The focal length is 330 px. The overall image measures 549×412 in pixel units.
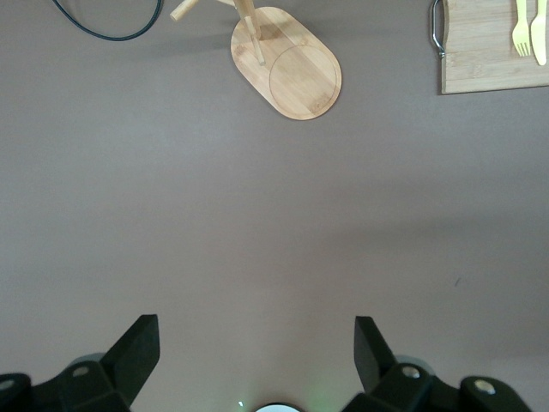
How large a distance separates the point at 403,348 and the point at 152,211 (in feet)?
1.91

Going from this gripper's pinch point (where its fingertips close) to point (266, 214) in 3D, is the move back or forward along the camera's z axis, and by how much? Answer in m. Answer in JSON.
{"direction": "forward", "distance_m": 0.481}

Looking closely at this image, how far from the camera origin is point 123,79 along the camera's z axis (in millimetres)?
613

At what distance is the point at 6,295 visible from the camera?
0.70 m

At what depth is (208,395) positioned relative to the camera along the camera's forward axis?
2.353ft

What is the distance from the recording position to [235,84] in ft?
1.99

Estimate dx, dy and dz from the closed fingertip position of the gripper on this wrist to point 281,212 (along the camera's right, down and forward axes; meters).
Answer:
(0.019, -0.057, 0.479)

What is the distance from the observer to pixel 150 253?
2.192ft

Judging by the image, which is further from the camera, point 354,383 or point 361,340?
point 354,383

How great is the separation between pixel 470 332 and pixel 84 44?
36.64 inches

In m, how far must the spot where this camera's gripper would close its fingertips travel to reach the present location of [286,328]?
0.55

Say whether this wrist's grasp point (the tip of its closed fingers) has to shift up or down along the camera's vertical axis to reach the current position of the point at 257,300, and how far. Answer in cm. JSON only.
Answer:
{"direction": "down", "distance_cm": 12.3}

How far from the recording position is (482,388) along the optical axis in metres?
0.10

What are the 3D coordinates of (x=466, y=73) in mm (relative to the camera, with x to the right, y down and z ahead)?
(328, -236, 571)

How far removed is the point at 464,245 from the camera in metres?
0.64

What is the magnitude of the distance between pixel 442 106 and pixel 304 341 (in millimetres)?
526

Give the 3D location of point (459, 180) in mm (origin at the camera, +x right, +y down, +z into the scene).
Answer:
(341, -54, 619)

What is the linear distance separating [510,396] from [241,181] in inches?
22.41

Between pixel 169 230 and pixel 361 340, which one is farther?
pixel 169 230

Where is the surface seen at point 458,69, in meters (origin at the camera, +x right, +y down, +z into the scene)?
(0.314, -0.242, 0.571)

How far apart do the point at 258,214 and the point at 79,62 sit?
1.430 ft

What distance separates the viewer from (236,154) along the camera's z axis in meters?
0.63

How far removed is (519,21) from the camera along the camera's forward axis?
0.55 meters

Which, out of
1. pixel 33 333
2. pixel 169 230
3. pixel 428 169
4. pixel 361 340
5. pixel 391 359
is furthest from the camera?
pixel 33 333

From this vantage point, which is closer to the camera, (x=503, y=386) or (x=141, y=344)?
(x=503, y=386)

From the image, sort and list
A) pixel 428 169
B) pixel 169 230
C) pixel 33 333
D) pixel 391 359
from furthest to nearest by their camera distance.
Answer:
1. pixel 33 333
2. pixel 169 230
3. pixel 428 169
4. pixel 391 359

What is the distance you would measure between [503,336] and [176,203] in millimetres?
709
